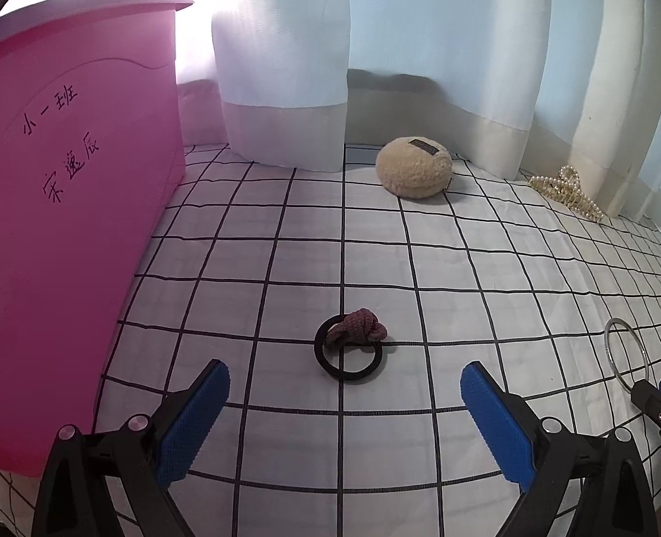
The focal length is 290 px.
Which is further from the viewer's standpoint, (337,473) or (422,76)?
(422,76)

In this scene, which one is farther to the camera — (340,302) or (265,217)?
(265,217)

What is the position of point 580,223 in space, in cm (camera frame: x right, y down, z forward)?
(29.3, -5.8, 24.9)

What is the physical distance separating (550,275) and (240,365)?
238 millimetres

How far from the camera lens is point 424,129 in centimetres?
30.7

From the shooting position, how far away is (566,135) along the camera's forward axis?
0.803 feet

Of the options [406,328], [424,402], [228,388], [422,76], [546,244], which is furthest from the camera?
[422,76]

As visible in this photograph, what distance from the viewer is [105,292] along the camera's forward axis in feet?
0.45

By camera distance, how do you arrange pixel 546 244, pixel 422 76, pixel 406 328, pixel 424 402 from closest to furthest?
pixel 424 402 → pixel 406 328 → pixel 546 244 → pixel 422 76

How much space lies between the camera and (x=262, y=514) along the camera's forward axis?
9.4 cm

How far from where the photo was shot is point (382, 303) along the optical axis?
0.17 metres

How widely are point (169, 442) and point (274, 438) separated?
0.07 m

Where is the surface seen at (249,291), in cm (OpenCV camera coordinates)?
(-5.0, 1.4, 17.6)

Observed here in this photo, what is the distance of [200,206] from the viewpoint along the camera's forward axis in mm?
232

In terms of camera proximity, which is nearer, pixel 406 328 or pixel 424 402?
pixel 424 402

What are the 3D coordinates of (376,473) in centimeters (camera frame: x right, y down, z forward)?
(2.0, 9.4, 10.9)

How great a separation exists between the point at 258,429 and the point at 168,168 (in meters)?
0.22

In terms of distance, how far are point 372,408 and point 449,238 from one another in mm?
143

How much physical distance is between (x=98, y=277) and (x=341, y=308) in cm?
14.7

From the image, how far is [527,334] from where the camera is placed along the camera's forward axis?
0.16 meters

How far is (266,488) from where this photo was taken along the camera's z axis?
0.337 feet

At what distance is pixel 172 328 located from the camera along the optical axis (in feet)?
0.51

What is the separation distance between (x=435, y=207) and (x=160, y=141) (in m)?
0.24
